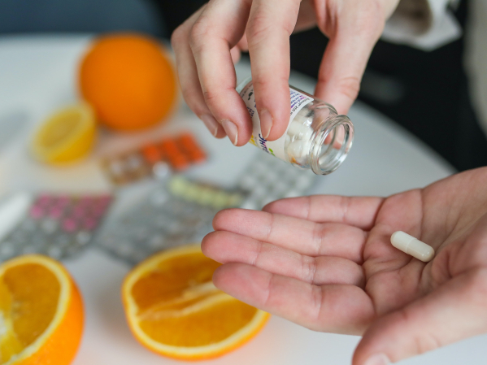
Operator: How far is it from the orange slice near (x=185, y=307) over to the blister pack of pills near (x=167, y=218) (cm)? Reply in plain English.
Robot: Roughly 9.7 centimeters in a straight line.
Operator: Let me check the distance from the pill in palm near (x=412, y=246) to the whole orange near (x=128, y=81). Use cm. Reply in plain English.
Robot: Estimated: 25.2 centimeters.
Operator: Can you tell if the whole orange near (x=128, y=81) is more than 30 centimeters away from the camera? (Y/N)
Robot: Y
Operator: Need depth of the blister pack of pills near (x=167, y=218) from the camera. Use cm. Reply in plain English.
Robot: Somewhere near 44.7 centimeters.
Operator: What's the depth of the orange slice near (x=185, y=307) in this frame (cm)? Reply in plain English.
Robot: Its depth is about 36.5 centimeters.
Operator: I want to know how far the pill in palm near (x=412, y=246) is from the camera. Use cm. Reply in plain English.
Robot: It's about 33.5 centimeters away.
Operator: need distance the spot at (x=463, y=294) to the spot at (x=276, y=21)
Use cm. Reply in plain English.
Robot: About 15.6 centimeters apart.
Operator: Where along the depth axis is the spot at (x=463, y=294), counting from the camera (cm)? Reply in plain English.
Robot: 28.7 centimeters or so.
